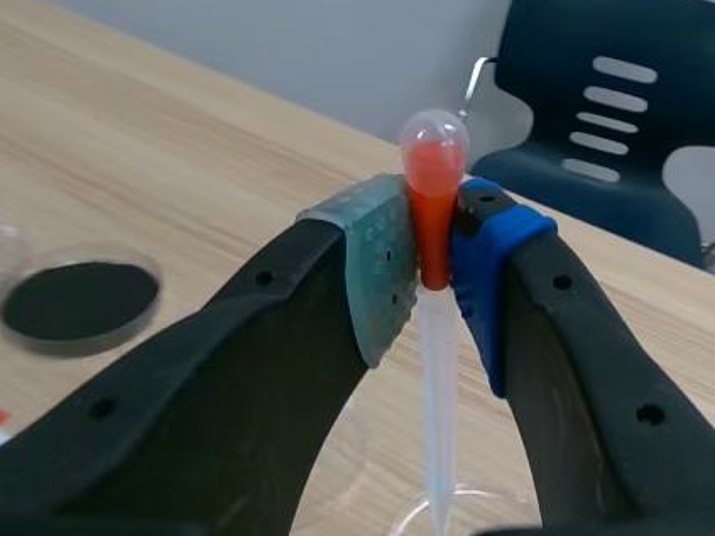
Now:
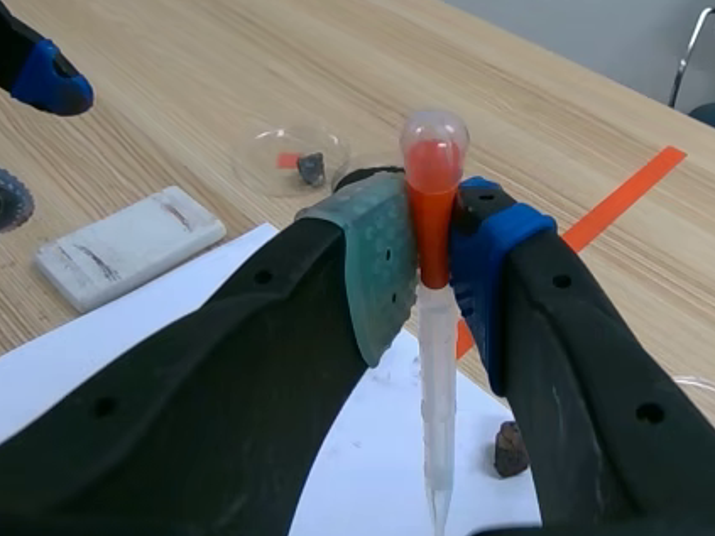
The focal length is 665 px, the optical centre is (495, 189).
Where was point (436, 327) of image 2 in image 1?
moved
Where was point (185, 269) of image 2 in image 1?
out of view
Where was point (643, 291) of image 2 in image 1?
[410, 382]
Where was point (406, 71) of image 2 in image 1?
[125, 140]
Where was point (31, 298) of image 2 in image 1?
out of view
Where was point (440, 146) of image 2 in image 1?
moved
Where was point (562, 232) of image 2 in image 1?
hidden
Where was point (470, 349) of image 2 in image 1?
hidden
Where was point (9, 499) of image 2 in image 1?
on the gripper
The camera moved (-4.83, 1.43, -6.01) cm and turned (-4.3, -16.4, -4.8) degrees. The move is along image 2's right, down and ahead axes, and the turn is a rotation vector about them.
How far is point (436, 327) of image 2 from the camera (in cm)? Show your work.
Match in image 1: it moved, so can't triangulate
Depth ~ 13.5 cm
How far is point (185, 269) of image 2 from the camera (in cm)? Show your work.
Match in image 1: out of view, so can't triangulate
Depth ~ 43.7 cm
